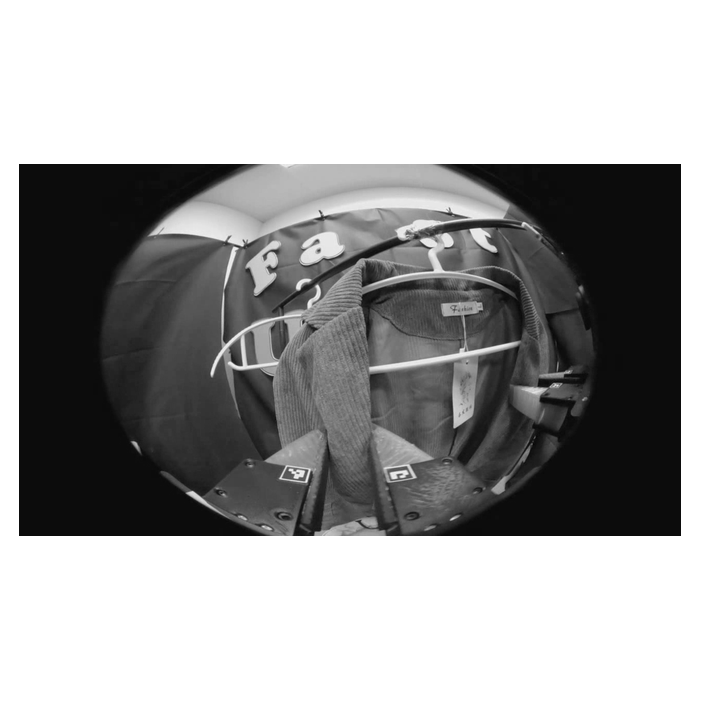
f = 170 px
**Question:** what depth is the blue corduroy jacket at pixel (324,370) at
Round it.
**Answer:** about 10 centimetres

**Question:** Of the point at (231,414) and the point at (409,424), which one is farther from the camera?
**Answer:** the point at (231,414)

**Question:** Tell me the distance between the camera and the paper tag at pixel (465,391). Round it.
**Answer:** about 14 centimetres

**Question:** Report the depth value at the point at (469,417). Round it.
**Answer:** about 14 centimetres

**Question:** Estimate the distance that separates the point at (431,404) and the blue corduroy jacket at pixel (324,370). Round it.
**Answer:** about 11 centimetres

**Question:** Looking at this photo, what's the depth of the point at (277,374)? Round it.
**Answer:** about 14 centimetres

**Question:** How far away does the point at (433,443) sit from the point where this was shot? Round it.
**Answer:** about 14 centimetres

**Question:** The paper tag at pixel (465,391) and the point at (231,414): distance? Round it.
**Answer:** about 86 centimetres

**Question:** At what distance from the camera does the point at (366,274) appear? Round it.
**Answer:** about 13 centimetres

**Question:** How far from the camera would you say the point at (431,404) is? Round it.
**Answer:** about 14 centimetres

